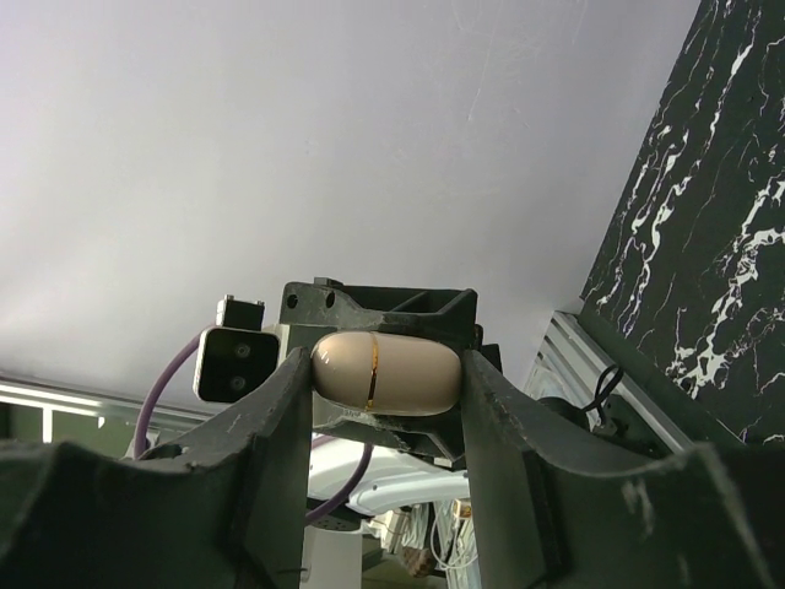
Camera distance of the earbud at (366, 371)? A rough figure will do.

5 in

